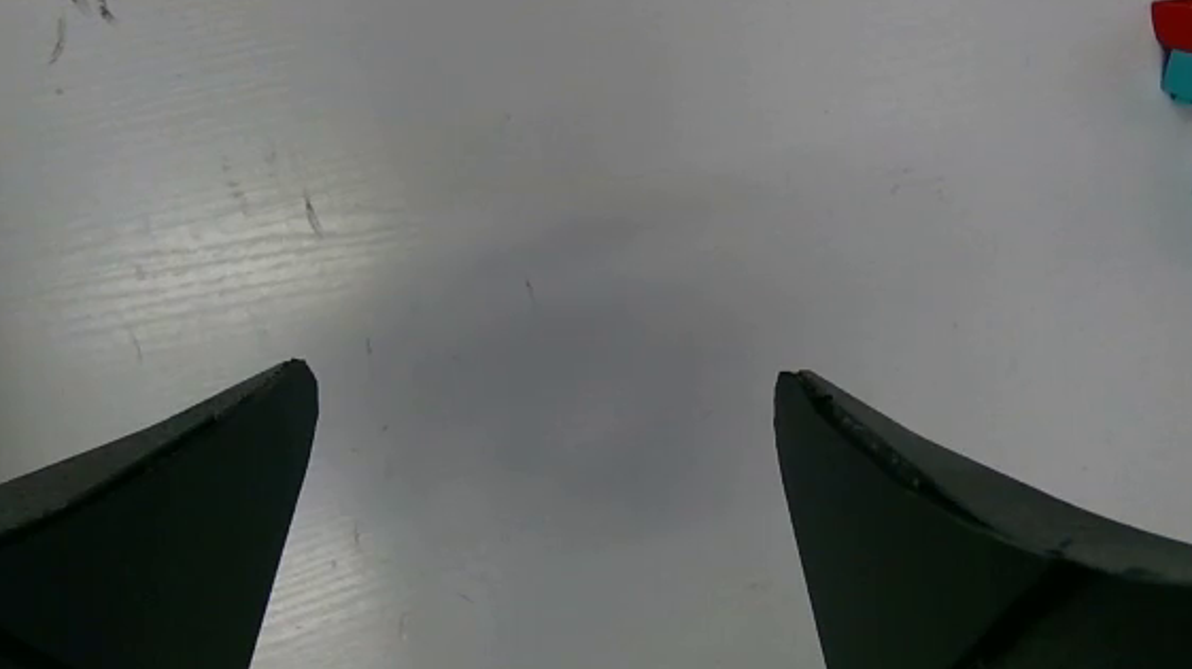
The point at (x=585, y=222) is 0 cm above the table.
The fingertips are 17 cm off the table.
